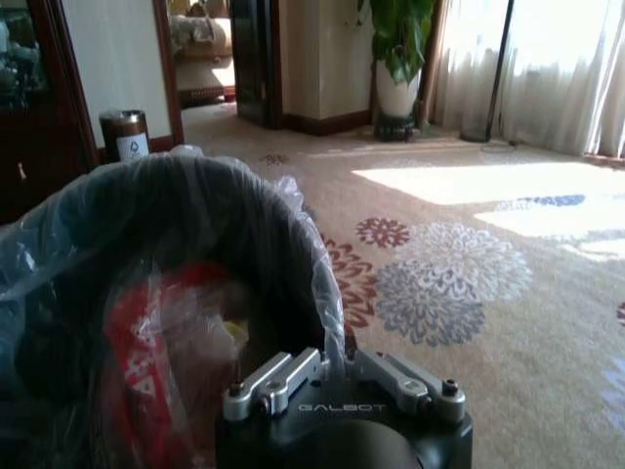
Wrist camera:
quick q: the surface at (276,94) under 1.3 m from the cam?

Nope.

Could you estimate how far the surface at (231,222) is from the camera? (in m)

Looks like 0.22 m.

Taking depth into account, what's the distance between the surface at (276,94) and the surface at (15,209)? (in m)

It comes to 1.79 m.

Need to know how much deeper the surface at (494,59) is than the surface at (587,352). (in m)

Around 1.57 m, I think.

